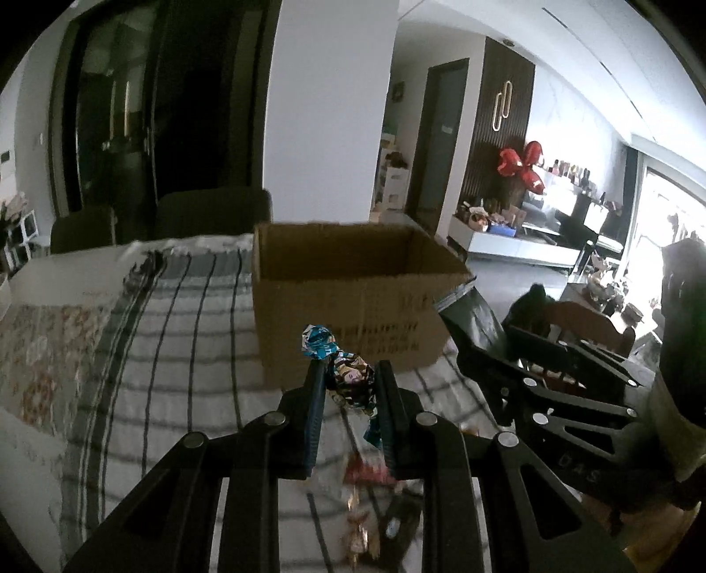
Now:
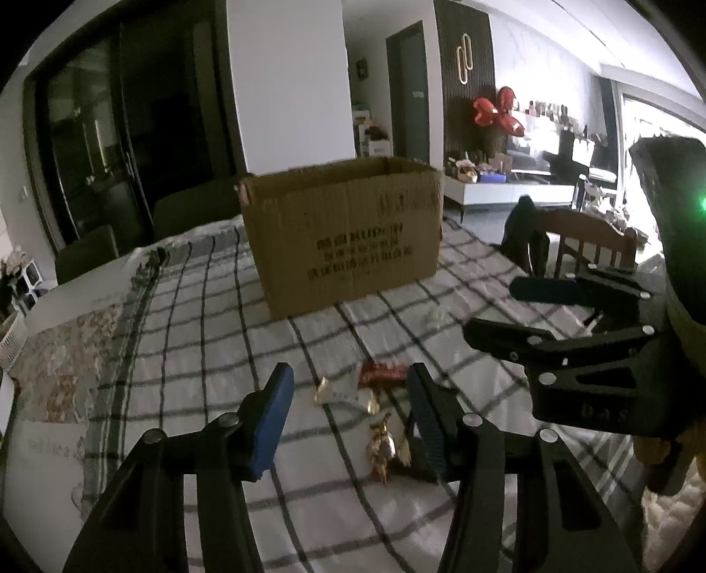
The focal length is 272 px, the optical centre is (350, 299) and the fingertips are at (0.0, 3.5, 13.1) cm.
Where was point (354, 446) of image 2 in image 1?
[331, 535]
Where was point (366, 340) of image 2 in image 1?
[355, 431]
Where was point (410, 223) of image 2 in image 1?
[425, 323]
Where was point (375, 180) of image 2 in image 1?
[401, 279]
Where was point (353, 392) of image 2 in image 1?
[337, 486]
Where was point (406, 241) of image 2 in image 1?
[415, 338]
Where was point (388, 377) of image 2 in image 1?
[373, 480]
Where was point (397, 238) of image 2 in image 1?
[408, 335]
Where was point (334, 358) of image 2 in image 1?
[323, 445]
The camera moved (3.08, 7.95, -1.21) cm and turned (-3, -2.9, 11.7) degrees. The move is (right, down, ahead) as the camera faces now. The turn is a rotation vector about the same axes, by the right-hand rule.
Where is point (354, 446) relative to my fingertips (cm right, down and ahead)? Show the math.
Same point in image 1: (331, 535)
Lens distortion: too large to triangulate
Depth by eye: about 19.8 cm
Right of the camera: about 0.4 cm
Down from the camera: about 11.9 cm
Offset = (right, down, depth) - fingertips = (0.4, 11.9, 19.8) - (0.0, 3.5, 13.1) = (0.4, 8.4, 6.7) cm
Is that point where the fingertips would close? no
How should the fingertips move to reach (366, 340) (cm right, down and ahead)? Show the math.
Same point in image 1: (355, 431)
Lens distortion: too large to triangulate
Depth by eye: about 29.2 cm
Right of the camera = (x - centre x) * depth / focal length = (366 - 350) * 29.2 / 272 = 1.7 cm
Down from the camera = (y - centre y) * depth / focal length = (340 - 299) * 29.2 / 272 = 4.4 cm
Offset = (right, down, depth) - fingertips = (1.7, 4.4, 29.2) - (0.0, 3.5, 13.1) = (1.7, 0.9, 16.1) cm
Is that point where the fingertips would close? no
